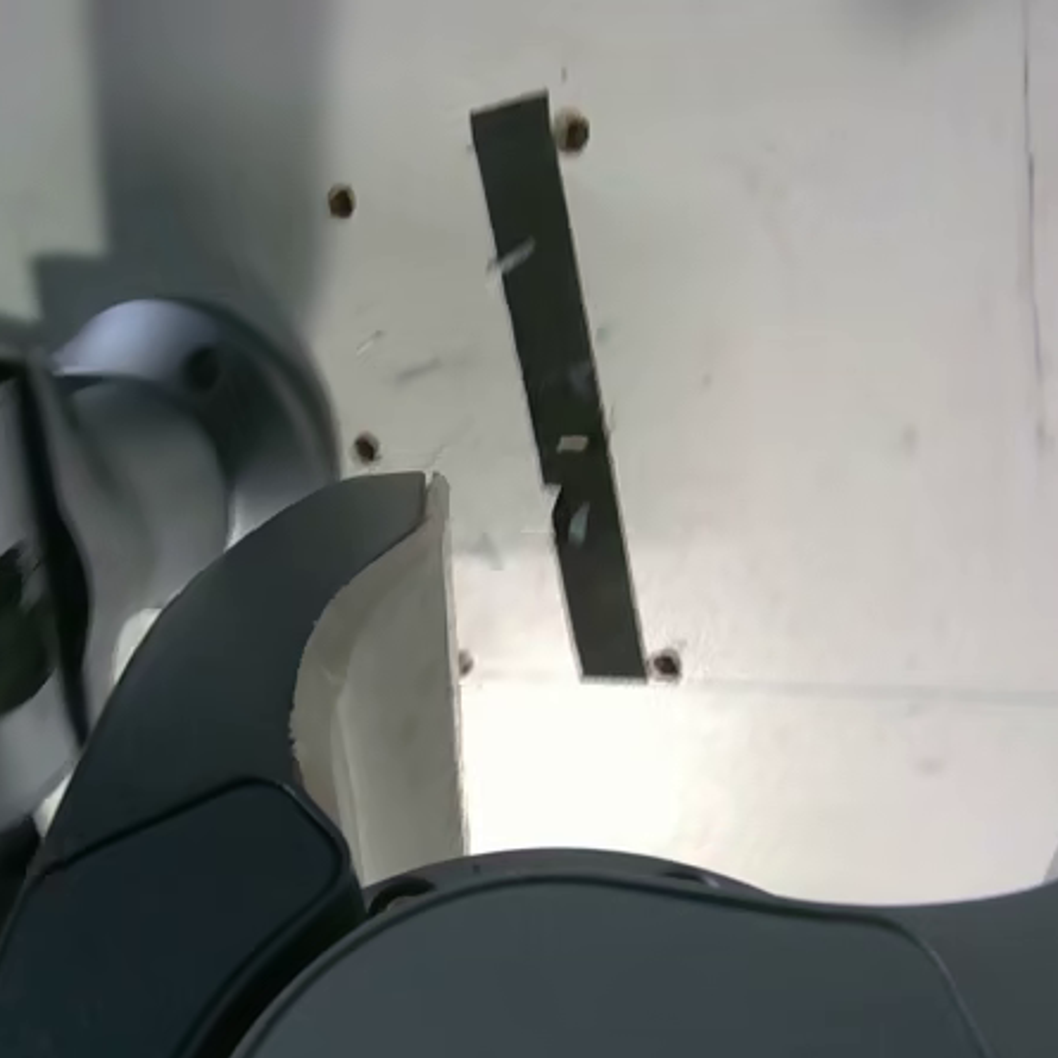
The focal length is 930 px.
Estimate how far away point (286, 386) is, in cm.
27.1
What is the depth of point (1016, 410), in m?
0.192
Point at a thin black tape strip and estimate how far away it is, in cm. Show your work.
Position in the image: (517, 148)
Opposite edges: (507, 105), (610, 676)
Size in pixels = sqrt((610 - 507)^2 + (676 - 105)^2) = 580 px
Real size: about 15.0 cm
Depth = focal length * real size / size in pixels = 930 * 15.0 / 580 = 24.1 cm
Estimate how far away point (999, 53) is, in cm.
17.2
